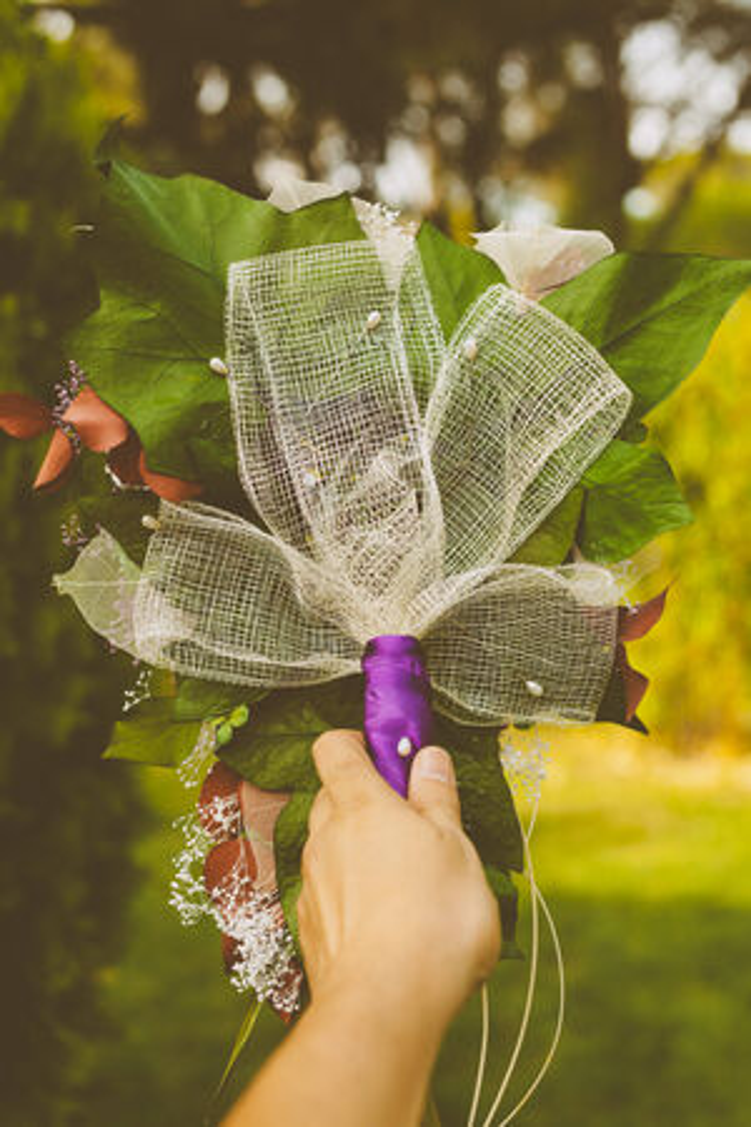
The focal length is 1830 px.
### The white mesh ribbon seen at x=389, y=494 is less than 200 cm from camera, true? Yes or no?
yes

### From where this photo was taken, how far away is the white small flower seen at x=541, y=254 in centimeters?
about 106.0 cm

### How far is the green leaf seen at x=178, y=304 from where the picture was taken in centimeters?
about 99.9 cm

### Give me the depth of the spot at pixel x=509, y=697. Report lengths in centimeters.
about 100.4 cm

